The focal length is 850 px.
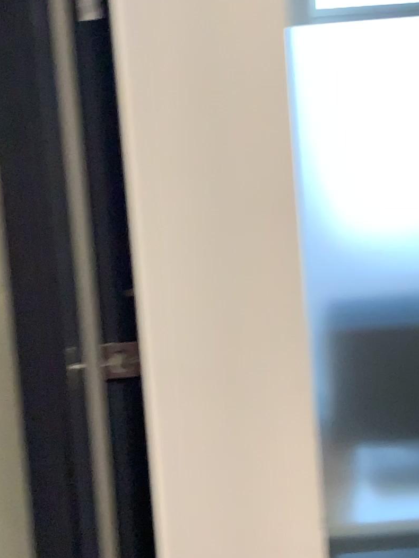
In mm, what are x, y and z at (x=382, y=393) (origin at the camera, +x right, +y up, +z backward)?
(346, -229, -1690)

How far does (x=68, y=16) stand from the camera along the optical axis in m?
1.20

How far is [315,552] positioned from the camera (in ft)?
4.21

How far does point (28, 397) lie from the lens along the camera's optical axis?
115 centimetres

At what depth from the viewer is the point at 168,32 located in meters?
1.20

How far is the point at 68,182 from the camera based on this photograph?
48.1 inches

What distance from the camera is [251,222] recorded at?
123 centimetres

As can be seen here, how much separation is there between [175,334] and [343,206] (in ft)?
1.85

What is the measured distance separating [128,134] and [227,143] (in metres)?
0.14

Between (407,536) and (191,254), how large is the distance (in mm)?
873

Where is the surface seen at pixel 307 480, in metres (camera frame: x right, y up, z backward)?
(0.15, -0.30, -1.27)

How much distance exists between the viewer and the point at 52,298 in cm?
114

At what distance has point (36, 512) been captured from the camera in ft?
3.79

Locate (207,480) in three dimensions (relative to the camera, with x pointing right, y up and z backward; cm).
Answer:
(0, -30, -127)

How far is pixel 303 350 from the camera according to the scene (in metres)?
1.26
